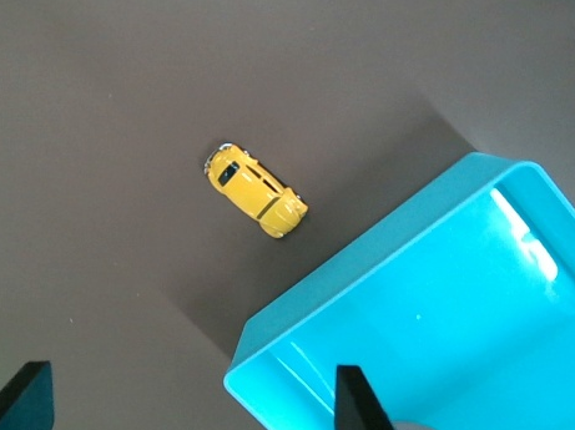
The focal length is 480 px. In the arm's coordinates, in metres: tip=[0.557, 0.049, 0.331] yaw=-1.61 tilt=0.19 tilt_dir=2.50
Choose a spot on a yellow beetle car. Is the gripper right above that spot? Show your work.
Yellow beetle car: pixel (236, 173)
Where the gripper would land: (249, 178)
Offset right in the picture ≈ -0.012 m
Offset up in the picture ≈ 0.005 m
Picture right, in the arm's axes = (cos(yaw), sin(yaw)) = (cos(-1.61), sin(-1.61)) = (-0.039, -0.999)
Picture up, in the arm's axes = (-sin(yaw), cos(yaw)) = (0.999, -0.039)
Move = offset right × picture right + offset up × picture up = -0.012 × (-0.039, -0.999) + 0.005 × (0.999, -0.039) = (0.005, 0.012) m
Goal = tip + move = (0.557, 0.049) + (0.005, 0.012) = (0.562, 0.061) m
Length of the move = √(0.005² + 0.012²) = 0.013 m
Lined up (within 0.02 m)? 0.013 < 0.02, so yes
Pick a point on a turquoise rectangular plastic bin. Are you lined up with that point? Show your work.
Turquoise rectangular plastic bin: pixel (478, 303)
Where the gripper would land: (249, 178)
Offset right in the picture ≈ 0.238 m
Offset up in the picture ≈ -0.136 m
Picture right, in the arm's axes = (cos(yaw), sin(yaw)) = (cos(-1.61), sin(-1.61)) = (-0.039, -0.999)
Picture up, in the arm's axes = (-sin(yaw), cos(yaw)) = (0.999, -0.039)
Move = offset right × picture right + offset up × picture up = 0.238 × (-0.039, -0.999) + (-0.136) × (0.999, -0.039) = (-0.145, -0.232) m
Goal = tip + move = (0.557, 0.049) + (-0.145, -0.232) = (0.412, -0.183) m
Length of the move = √((-0.145)² + (-0.232)²) = 0.274 m
Lined up (within 0.02 m)? 0.274 ≥ 0.02, so no
